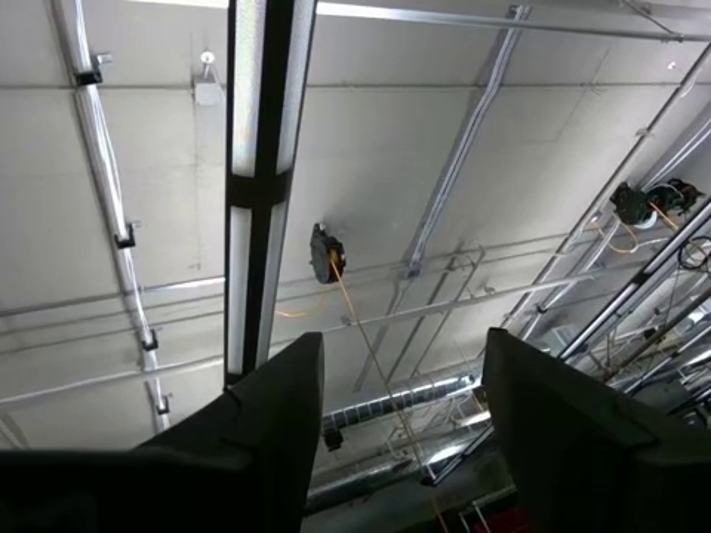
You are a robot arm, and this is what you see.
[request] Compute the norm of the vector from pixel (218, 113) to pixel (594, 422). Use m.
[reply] Around 2.021 meters
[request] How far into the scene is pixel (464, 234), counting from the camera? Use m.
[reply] Around 3.047 meters
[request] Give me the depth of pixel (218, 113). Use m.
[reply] Around 1.897 meters
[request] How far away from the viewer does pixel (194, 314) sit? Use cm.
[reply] Around 270.1 centimeters
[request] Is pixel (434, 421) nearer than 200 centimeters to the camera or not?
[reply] Nope
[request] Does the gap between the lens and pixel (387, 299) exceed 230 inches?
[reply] Nope
